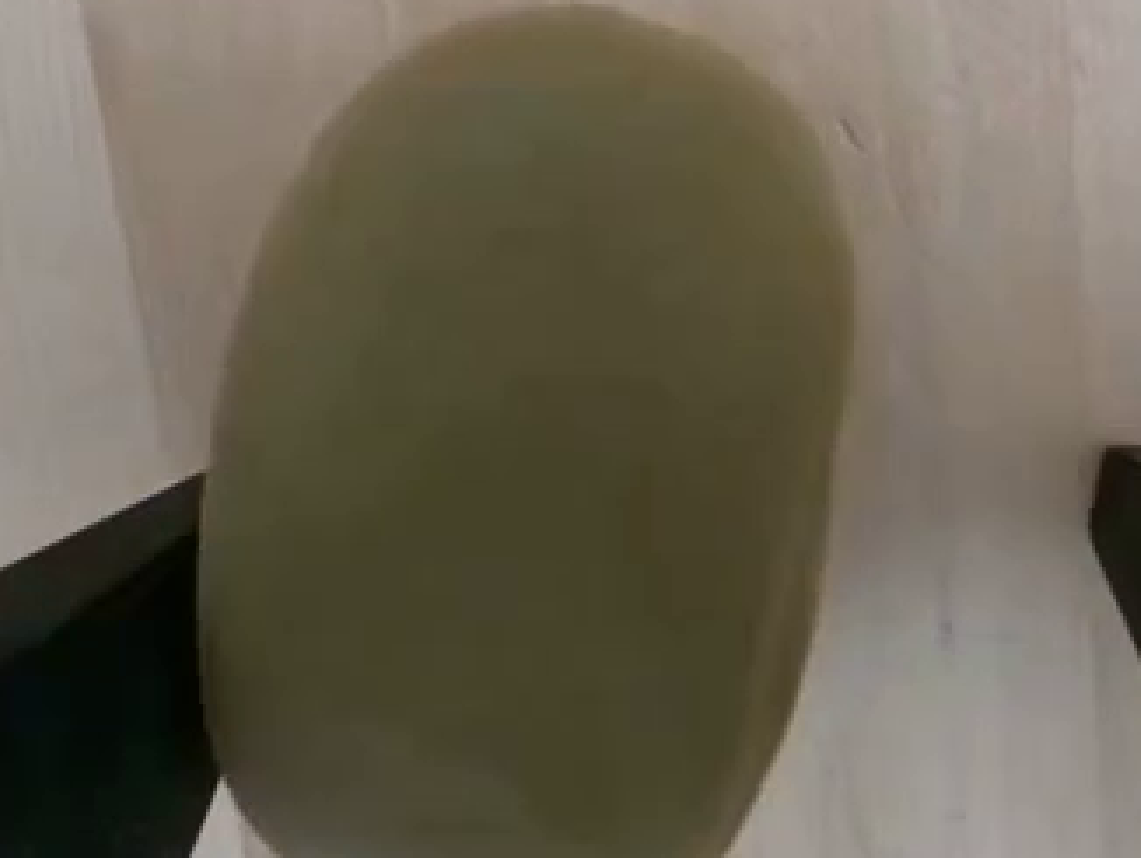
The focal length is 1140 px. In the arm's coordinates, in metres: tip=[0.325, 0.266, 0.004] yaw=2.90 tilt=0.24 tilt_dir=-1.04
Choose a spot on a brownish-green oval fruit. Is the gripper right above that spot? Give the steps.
Brownish-green oval fruit: pixel (519, 457)
Spot straight below the gripper: (686, 499)
Gap right in the image ≈ -0.010 m
Gap up in the image ≈ 0.014 m
Image right, in the arm's axes = (cos(yaw), sin(yaw)) = (cos(2.90), sin(2.90)) = (-0.971, 0.239)
Image up, in the arm's axes = (-sin(yaw), cos(yaw)) = (-0.239, -0.971)
Move = gap right · image right + gap up · image up = -0.010 · (-0.971, 0.239) + 0.014 · (-0.239, -0.971) = (0.006, -0.016) m
Target = tip + move = (0.325, 0.266) + (0.006, -0.016) = (0.331, 0.250) m
Length of the move = √(0.006² + (-0.016)²) = 0.017 m
Lined up (within 0.02 m)? 0.017 < 0.02, so yes
